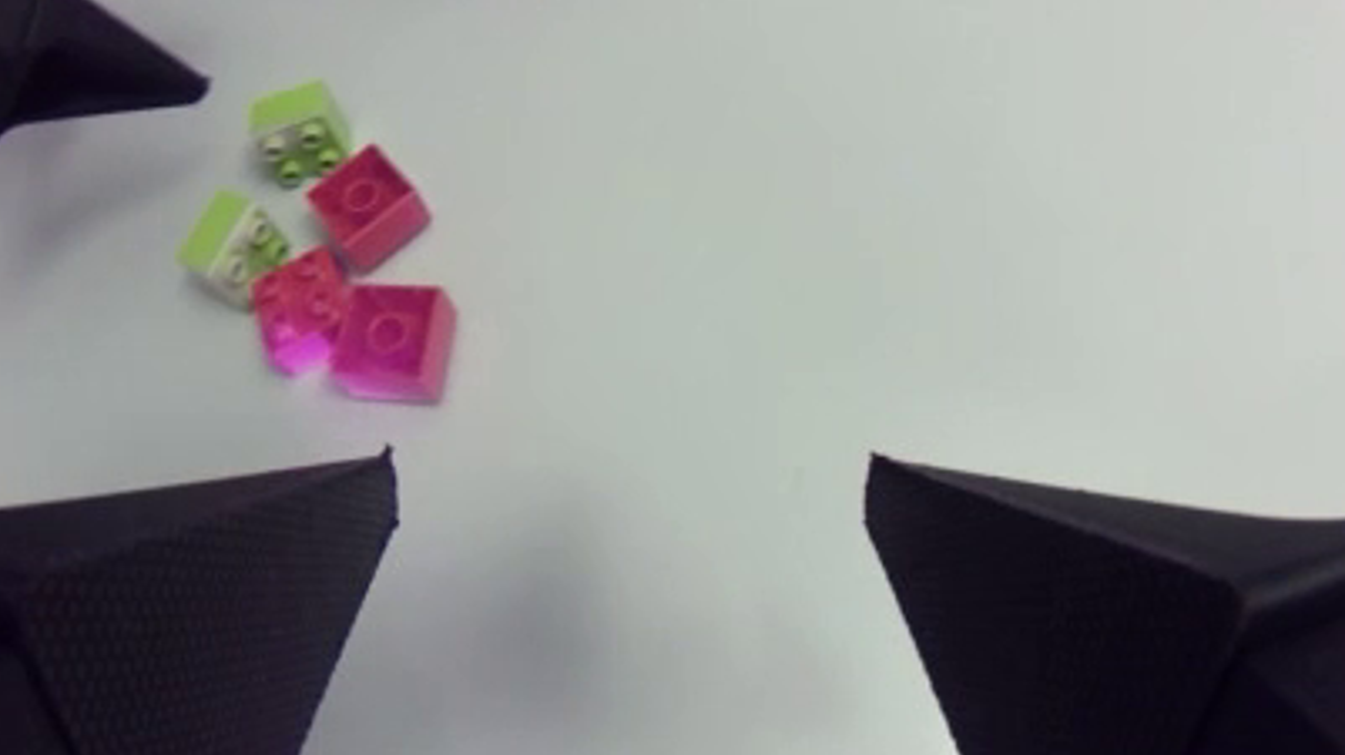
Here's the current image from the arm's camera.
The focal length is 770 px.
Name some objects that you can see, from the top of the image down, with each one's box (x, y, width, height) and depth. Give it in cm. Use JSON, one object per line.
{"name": "teal toy block", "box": [248, 81, 104, 107], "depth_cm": 26.1}
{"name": "red toy block", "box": [305, 144, 124, 128], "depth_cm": 24.7}
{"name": "lime green toy block", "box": [178, 191, 114, 118], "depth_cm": 23.6}
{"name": "pink toy block", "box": [252, 248, 97, 128], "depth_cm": 23.4}
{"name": "red toy block", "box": [332, 285, 124, 118], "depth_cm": 22.9}

